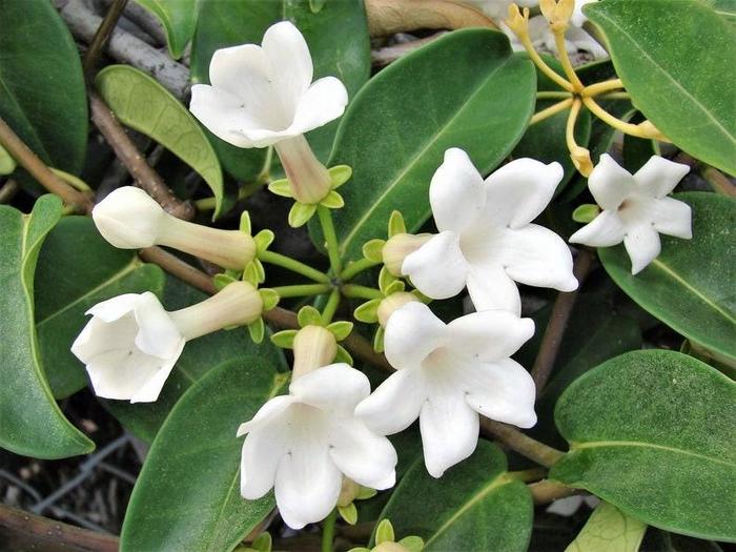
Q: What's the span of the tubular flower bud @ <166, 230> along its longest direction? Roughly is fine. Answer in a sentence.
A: The maximum extent of the tubular flower bud @ <166, 230> is roughly 4 centimetres.
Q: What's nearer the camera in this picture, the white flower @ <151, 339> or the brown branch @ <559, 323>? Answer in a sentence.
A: Between the brown branch @ <559, 323> and the white flower @ <151, 339>, the nearer to the camera turns out to be the white flower.
